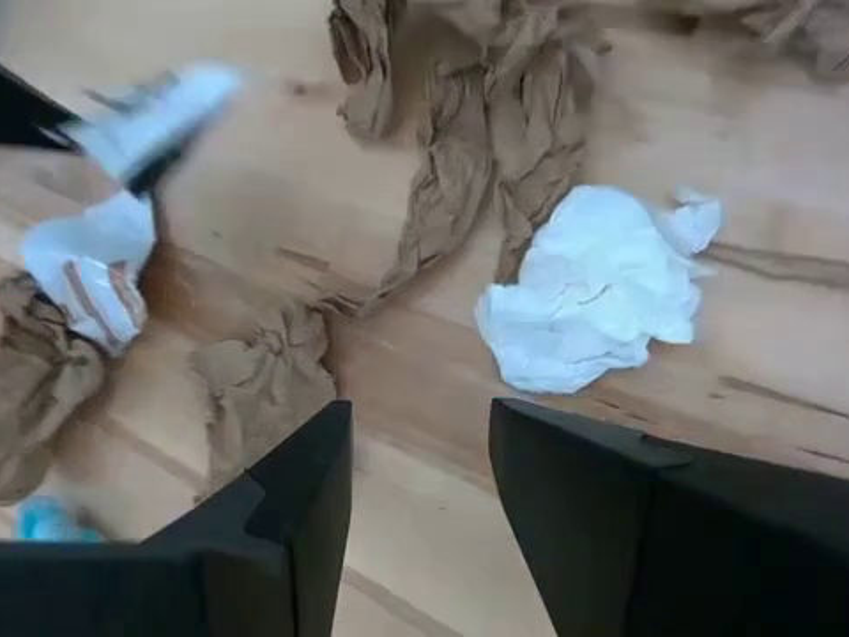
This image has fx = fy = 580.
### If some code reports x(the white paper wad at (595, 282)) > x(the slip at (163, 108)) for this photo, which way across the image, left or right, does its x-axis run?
Right.

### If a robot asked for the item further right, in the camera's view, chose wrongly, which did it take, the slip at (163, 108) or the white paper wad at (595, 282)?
The slip.

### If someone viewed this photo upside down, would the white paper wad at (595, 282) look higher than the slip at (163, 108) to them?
Yes.

